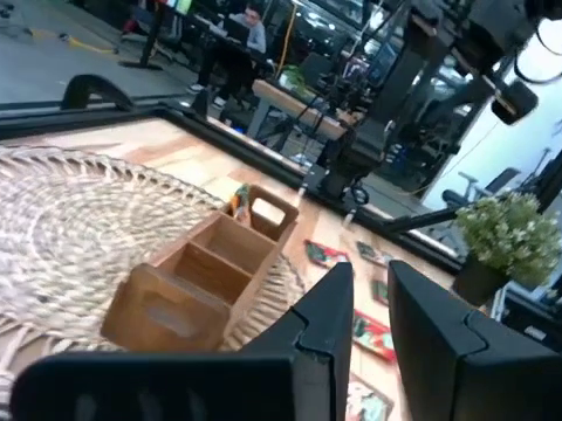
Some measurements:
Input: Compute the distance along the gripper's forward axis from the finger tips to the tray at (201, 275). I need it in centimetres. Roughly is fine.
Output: 19 cm
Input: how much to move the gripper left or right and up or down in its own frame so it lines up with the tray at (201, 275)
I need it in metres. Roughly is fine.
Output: 0.13 m to the left; 0.10 m down
